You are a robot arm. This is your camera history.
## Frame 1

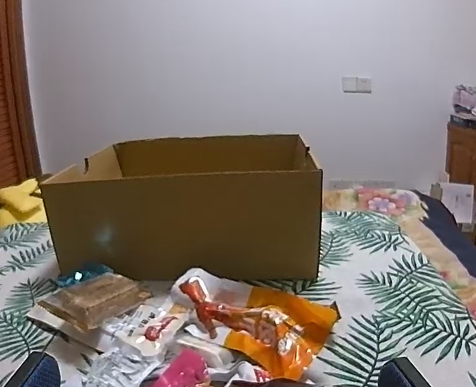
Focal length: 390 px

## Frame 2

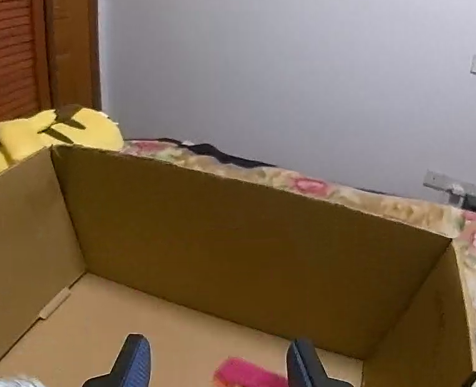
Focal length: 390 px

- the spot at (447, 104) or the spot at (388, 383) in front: spot at (388, 383)
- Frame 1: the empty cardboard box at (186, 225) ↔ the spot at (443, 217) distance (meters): 1.20
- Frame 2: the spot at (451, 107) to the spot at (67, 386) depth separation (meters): 1.33
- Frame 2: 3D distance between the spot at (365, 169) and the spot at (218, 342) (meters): 1.71
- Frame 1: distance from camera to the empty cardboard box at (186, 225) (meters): 0.39
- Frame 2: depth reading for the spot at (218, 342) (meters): 0.28
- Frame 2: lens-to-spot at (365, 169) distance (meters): 1.84
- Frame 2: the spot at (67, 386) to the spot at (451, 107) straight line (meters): 1.81
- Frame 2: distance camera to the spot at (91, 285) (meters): 0.32
